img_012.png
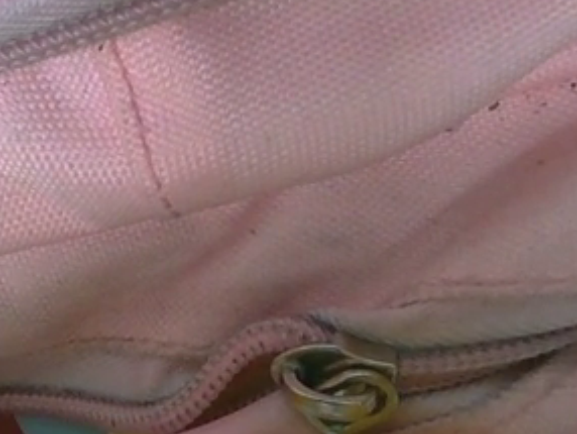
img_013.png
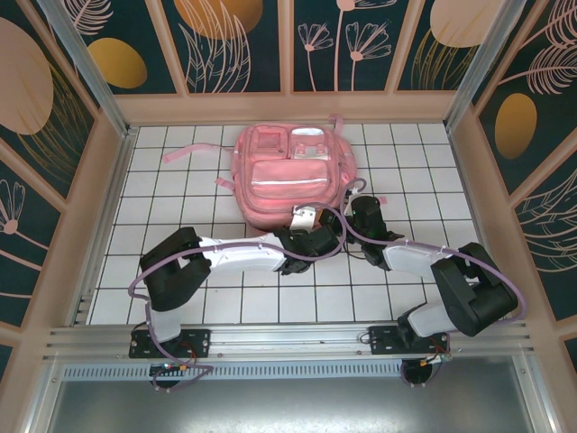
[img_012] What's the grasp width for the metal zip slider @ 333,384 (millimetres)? 11
